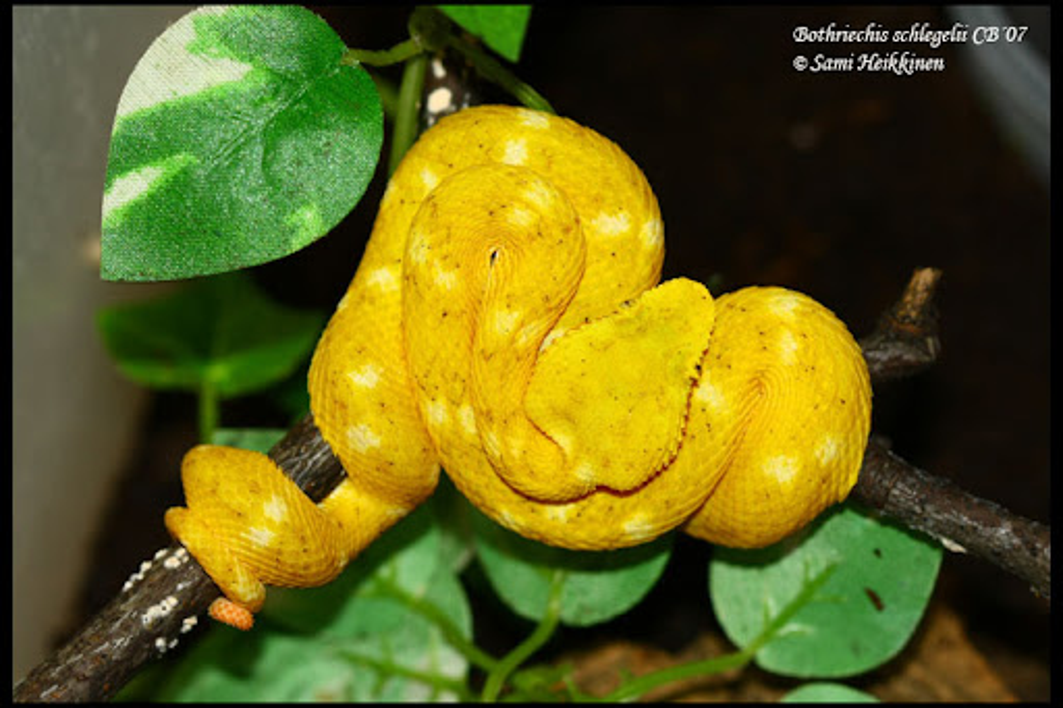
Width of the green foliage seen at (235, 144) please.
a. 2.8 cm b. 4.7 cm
b
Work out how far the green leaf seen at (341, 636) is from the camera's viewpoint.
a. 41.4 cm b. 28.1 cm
b
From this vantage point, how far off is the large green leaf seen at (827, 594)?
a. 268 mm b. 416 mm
a
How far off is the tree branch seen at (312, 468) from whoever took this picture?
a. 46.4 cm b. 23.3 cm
b
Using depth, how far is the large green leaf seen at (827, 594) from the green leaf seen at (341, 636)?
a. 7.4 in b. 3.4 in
b
